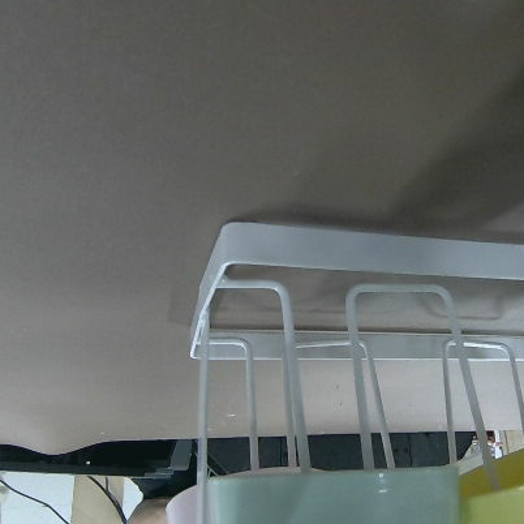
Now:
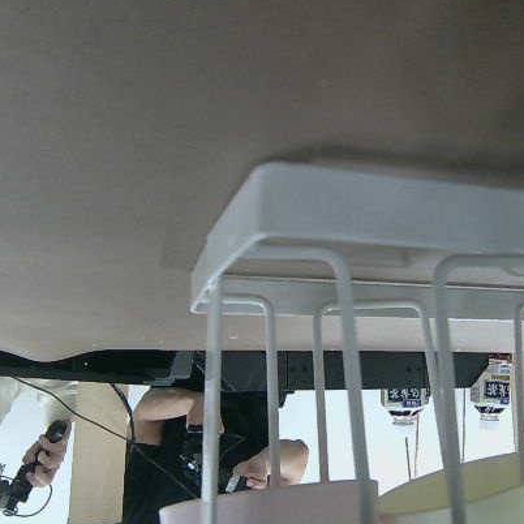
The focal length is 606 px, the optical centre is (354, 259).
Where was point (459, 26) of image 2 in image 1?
[316, 138]
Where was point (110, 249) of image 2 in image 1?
[129, 304]
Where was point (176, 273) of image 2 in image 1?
[177, 328]
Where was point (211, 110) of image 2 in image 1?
[198, 189]
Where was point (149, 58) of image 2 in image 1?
[165, 162]
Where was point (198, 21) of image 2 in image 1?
[190, 143]
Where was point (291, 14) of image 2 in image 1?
[234, 137]
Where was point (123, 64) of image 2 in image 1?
[152, 166]
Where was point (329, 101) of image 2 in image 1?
[262, 180]
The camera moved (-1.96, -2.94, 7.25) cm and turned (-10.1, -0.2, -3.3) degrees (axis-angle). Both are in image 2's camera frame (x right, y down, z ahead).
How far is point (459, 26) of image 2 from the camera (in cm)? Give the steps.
Same point in image 1: (316, 138)
Lens distortion: small
With the camera's turn undone = (316, 138) rotated by (10.1, 0.2, 3.3) degrees = (327, 20)
Disparity in x = 327 - 459 = -132 px
Pixels from centre = 327 - 354 = -27 px
Depth = (focal length · move right - pixels from centre · move ahead) / disparity = (606 · (-1.96) - (-27) · 7.25) / (-132) = (-1187.76 - (-195.75)) / (-132) = -992.01 / (-132) = 7.5 cm
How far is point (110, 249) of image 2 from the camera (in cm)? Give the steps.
Same point in image 1: (129, 304)
Lens distortion: small
With the camera's turn undone = (129, 304) rotated by (10.1, 0.2, 3.3) degrees = (131, 184)
Disparity in y = 184 - 249 = -65 px
Pixels from centre = 184 - 259 = -75 px
Depth = (focal length · move down - pixels from centre · move ahead) / disparity = (606 · (-2.94) - (-75) · 7.25) / (-65) = (-1781.64 - (-543.75)) / (-65) = -1237.89 / (-65) = 19.0 cm
